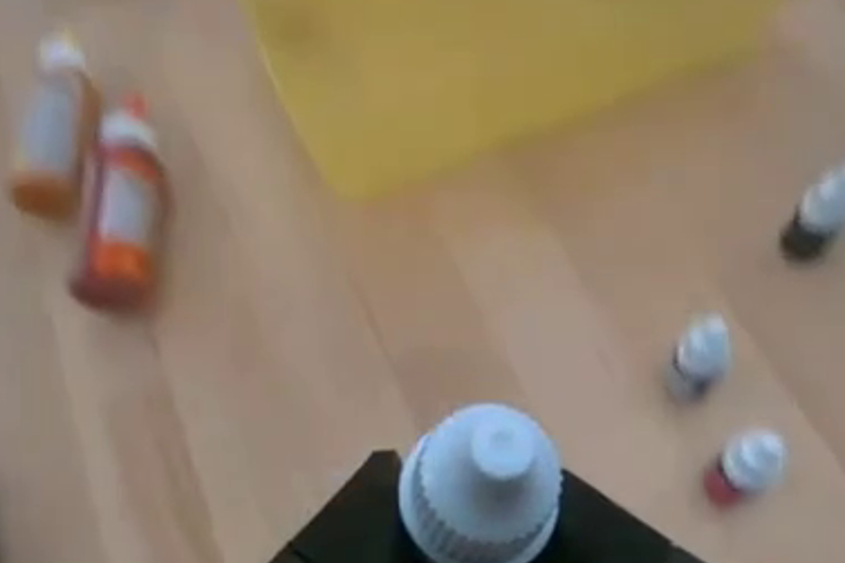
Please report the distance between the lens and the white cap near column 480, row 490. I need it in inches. roughly 3.1 inches
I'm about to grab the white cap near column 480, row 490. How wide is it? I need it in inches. roughly 0.8 inches
